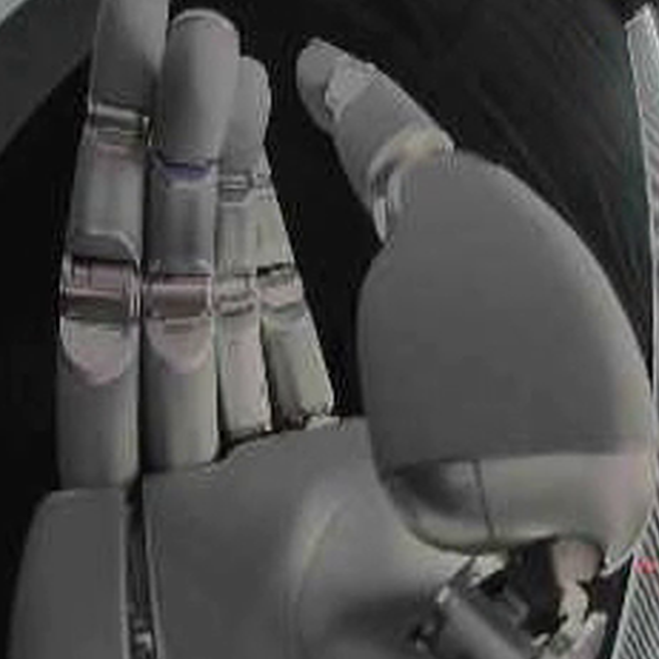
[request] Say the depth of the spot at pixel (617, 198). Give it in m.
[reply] about 1.101 m
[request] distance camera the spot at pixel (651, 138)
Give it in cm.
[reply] about 131.0 cm
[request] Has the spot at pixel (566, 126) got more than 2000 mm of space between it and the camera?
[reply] no
